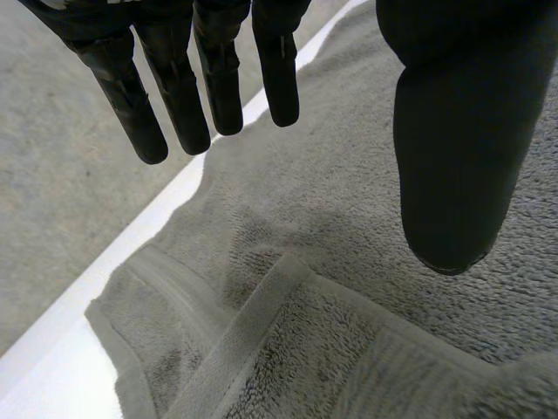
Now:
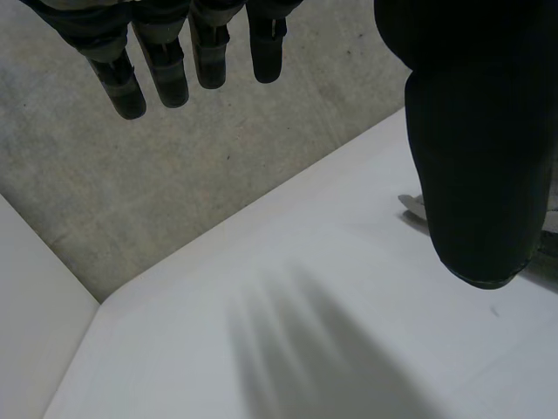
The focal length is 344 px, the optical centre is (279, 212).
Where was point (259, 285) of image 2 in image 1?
[160, 312]
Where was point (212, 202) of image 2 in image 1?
[82, 231]
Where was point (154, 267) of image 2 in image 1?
[25, 335]
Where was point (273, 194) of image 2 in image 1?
[156, 202]
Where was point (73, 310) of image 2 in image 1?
out of view
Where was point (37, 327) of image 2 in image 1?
out of view
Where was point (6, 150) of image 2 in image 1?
out of view
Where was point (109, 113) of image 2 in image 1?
out of view
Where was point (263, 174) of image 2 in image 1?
[138, 182]
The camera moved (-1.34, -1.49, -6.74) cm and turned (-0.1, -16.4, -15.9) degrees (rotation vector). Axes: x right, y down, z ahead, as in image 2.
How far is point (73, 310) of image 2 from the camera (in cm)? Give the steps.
Same point in image 1: out of view, so can't triangulate
Estimated depth ≈ 56.0 cm
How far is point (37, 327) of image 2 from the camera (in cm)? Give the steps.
Same point in image 1: out of view, so can't triangulate
Estimated depth ≈ 46.5 cm
